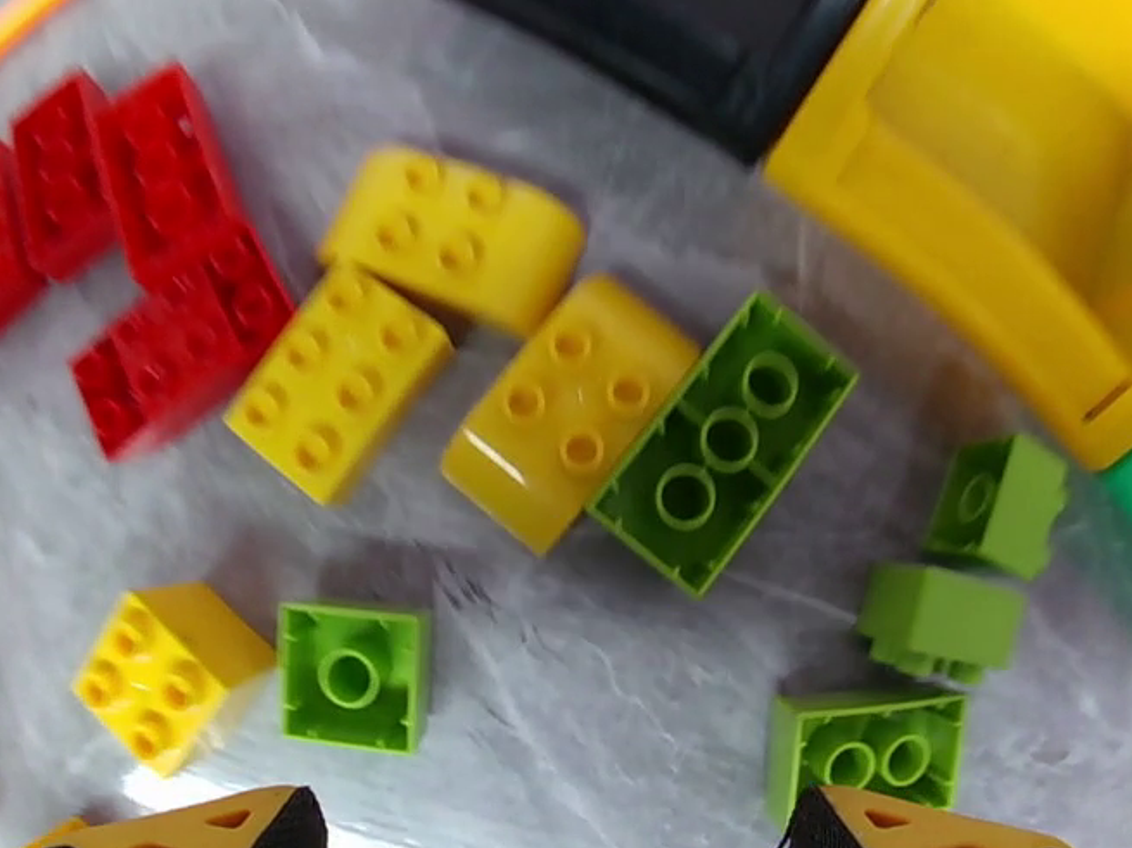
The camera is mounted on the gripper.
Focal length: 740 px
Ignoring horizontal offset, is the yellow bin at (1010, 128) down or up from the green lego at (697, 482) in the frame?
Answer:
up
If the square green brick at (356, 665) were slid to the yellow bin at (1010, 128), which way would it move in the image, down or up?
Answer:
up
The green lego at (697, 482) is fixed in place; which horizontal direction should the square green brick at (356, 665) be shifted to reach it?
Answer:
right
